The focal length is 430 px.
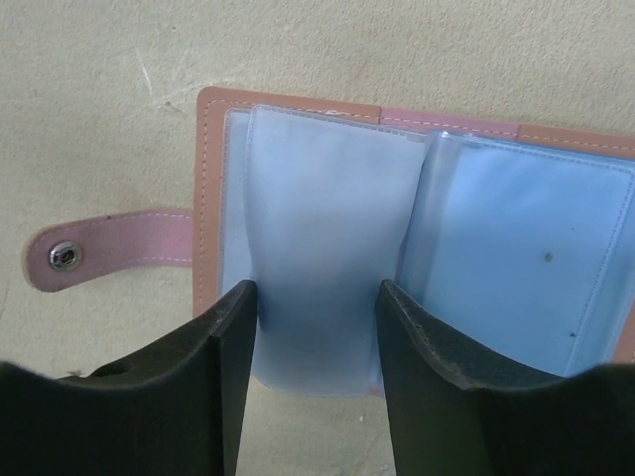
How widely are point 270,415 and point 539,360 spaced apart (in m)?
0.10

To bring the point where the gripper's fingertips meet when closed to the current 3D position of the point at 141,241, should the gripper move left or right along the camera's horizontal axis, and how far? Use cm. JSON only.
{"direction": "left", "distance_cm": 6.4}

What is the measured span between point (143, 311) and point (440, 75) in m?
0.14

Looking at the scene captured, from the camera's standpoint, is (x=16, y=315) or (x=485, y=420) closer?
(x=485, y=420)

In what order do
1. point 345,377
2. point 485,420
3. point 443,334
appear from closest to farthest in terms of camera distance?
point 485,420 < point 443,334 < point 345,377

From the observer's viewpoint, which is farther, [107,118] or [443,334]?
[107,118]

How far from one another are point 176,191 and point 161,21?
5.5 cm

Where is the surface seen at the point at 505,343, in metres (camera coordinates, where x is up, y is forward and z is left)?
(-0.036, 0.146, -0.065)

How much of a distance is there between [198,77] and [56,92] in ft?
0.17

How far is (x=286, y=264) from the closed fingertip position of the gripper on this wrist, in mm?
15

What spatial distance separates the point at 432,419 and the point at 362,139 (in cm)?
8.3

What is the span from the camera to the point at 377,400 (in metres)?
0.17

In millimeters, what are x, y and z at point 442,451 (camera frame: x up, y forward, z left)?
(-35, 69, -20)

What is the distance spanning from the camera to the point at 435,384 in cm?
7.2

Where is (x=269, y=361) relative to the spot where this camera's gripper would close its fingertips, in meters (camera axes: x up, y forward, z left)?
(-0.027, 0.007, 0.017)

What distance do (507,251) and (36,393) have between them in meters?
0.13

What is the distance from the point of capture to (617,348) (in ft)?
0.49

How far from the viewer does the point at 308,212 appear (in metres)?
0.14

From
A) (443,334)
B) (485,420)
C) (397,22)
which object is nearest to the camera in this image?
(485,420)

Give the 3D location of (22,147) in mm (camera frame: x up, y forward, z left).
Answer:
(33, 155, 106)

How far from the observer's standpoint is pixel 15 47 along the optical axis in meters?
0.15

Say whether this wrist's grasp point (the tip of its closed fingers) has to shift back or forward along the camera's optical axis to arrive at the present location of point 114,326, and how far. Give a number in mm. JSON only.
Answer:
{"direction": "forward", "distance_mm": 21}

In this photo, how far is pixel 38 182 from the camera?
0.519 feet

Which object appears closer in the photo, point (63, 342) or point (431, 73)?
point (431, 73)

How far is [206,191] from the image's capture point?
0.497 ft

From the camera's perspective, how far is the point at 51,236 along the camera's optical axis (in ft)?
0.44

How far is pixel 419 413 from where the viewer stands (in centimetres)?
8.4
